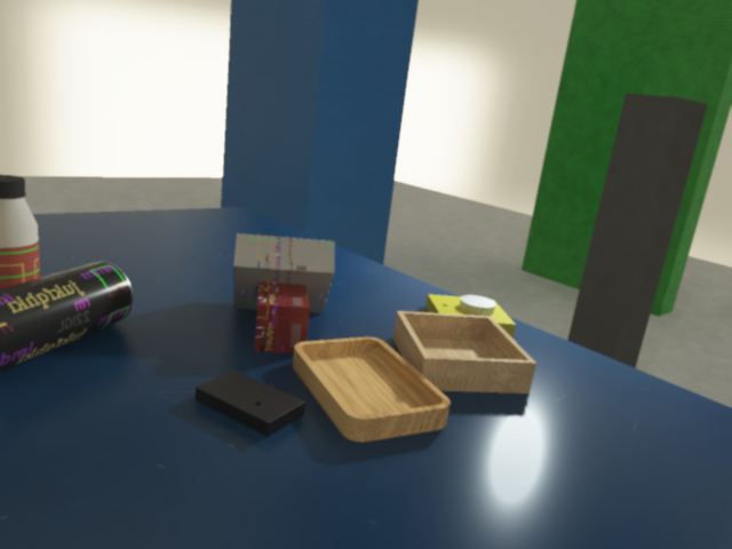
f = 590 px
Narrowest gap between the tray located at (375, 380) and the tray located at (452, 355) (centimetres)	0.4
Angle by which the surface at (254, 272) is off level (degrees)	49
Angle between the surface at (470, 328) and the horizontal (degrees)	90
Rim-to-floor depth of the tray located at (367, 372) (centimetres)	1.1
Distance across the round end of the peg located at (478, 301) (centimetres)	3.6
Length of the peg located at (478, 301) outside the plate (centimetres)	0.9
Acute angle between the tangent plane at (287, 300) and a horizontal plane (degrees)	0
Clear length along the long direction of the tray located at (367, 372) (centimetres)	11.0
